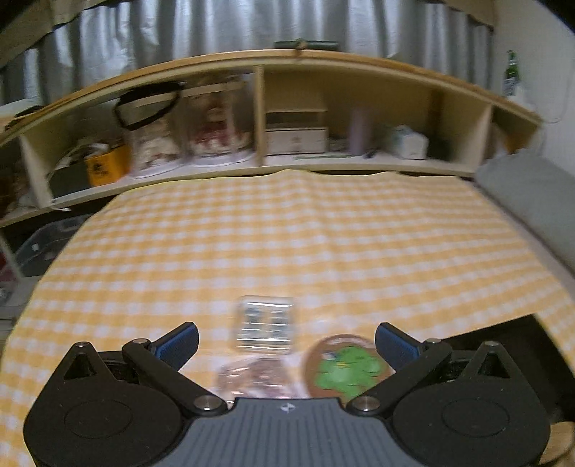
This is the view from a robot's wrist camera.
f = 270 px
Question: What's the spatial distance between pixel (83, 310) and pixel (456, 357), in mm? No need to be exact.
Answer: 405

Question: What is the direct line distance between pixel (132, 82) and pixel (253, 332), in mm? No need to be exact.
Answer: 594

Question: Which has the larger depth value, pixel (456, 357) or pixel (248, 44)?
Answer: pixel (248, 44)

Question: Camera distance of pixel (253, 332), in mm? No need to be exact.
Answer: 300

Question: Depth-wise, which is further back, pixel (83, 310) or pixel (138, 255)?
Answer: pixel (138, 255)

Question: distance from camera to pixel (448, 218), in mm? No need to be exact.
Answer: 491

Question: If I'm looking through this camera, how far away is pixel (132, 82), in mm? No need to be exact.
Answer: 432

